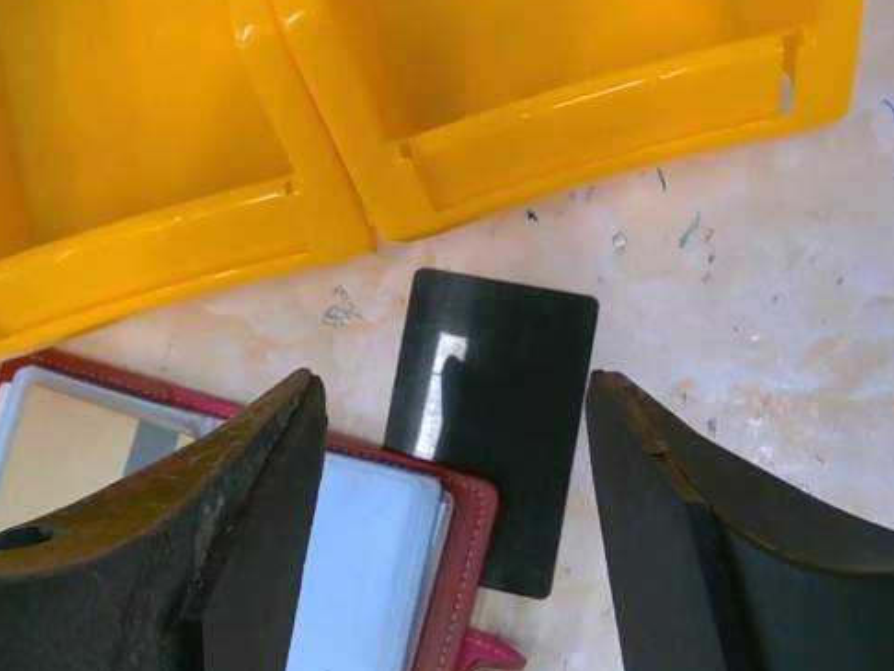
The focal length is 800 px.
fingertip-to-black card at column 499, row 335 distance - 78 millimetres
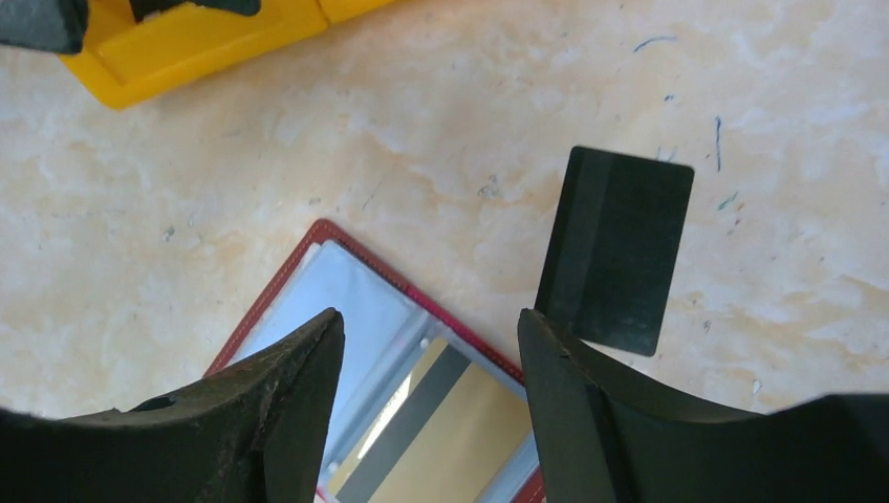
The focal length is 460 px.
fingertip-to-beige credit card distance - 72 millimetres
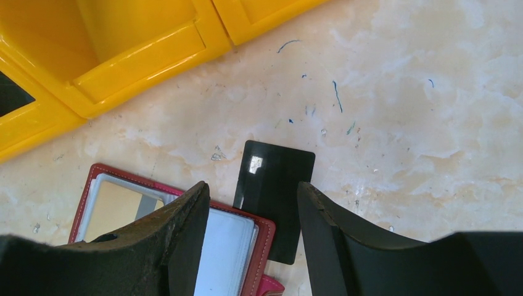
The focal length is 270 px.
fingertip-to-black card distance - 55 millimetres
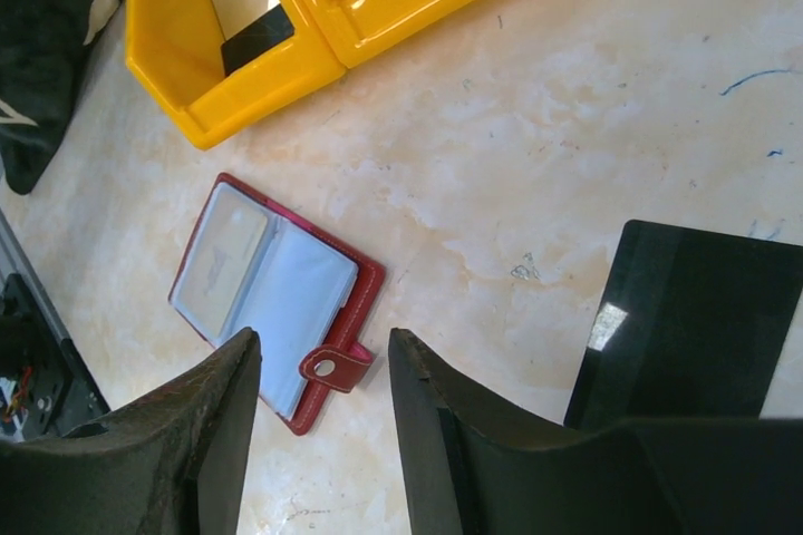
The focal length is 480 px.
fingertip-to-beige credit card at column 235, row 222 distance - 179 millimetres
